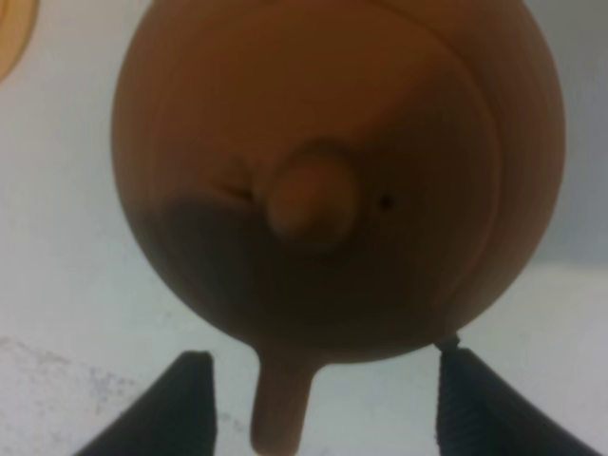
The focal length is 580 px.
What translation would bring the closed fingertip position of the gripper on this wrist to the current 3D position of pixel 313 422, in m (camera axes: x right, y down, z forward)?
(0.000, 0.030, 0.061)

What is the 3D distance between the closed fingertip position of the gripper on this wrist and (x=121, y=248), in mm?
77

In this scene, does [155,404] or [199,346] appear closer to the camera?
[155,404]

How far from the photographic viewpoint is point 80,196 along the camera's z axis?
16.3cm

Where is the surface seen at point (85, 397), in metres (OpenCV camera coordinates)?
(-0.069, 0.053, 0.183)

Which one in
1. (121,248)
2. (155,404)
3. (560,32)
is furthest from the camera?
(121,248)

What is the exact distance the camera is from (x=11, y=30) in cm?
14.8

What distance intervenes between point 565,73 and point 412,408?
0.104 m

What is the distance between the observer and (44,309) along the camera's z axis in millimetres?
175

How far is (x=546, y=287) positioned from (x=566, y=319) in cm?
1.2

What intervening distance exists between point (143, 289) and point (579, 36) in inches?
5.28

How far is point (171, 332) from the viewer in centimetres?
17.4

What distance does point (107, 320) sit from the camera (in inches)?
6.87

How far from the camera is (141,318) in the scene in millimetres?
173

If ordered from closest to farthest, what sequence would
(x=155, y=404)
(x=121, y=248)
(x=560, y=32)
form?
(x=155, y=404) → (x=560, y=32) → (x=121, y=248)

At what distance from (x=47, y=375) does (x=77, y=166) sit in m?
0.069

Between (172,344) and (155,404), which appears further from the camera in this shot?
(172,344)

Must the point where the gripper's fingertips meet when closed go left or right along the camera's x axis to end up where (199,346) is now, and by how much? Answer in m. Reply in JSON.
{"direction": "left", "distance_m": 0.035}

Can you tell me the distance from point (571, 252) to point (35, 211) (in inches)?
5.87

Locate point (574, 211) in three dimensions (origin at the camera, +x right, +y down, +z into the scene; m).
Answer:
(0.071, -0.005, 0.155)

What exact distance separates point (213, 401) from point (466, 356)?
0.166 feet

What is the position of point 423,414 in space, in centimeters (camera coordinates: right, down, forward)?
(3.6, 5.6, 17.8)

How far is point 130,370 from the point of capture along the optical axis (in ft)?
0.588

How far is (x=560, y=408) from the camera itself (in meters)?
0.177

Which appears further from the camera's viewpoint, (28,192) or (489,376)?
(28,192)

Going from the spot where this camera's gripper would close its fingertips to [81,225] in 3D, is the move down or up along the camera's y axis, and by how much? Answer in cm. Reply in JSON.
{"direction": "up", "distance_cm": 3.1}

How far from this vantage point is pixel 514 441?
83mm
